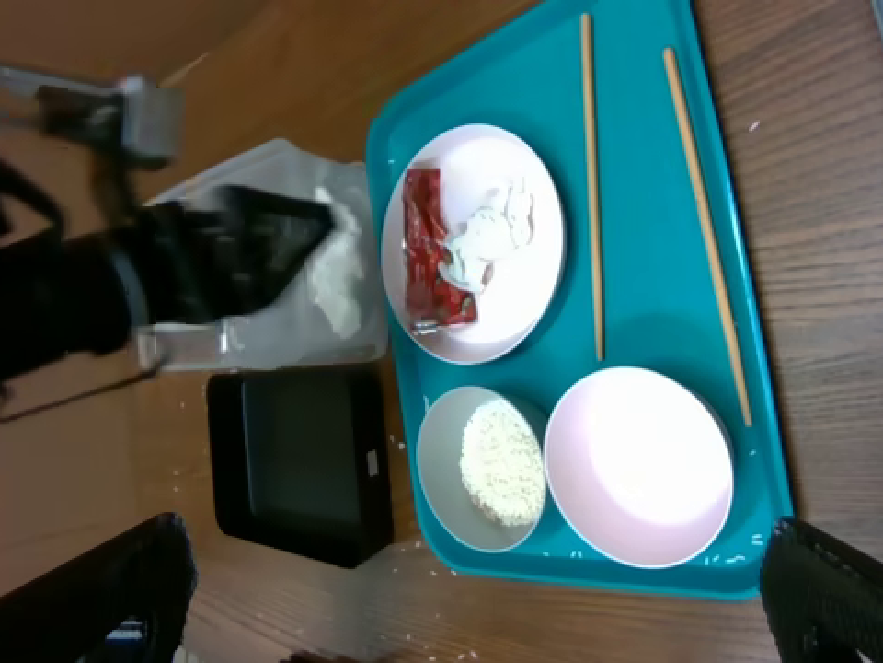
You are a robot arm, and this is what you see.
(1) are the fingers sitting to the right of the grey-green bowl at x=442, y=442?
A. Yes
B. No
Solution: A
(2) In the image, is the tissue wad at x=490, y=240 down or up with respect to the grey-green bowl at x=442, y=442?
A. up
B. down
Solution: A
